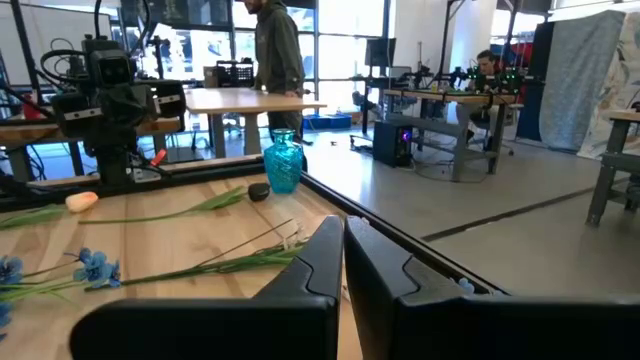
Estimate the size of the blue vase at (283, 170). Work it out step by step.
True size ≈ 12.9 cm
Endpoints: (283, 129), (283, 193)
Apparent size = 193 - 129 = 64 px
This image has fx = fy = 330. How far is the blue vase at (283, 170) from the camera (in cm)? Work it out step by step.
Depth = focal length × true size / apparent size = 330 × 12.9 / 64 = 66.5 cm
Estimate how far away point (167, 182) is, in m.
0.708
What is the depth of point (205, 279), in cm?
39.9
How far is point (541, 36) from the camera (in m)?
4.563
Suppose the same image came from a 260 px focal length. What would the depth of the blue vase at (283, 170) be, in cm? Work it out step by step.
Depth = focal length × true size / apparent size = 260 × 12.9 / 64 = 52.4 cm
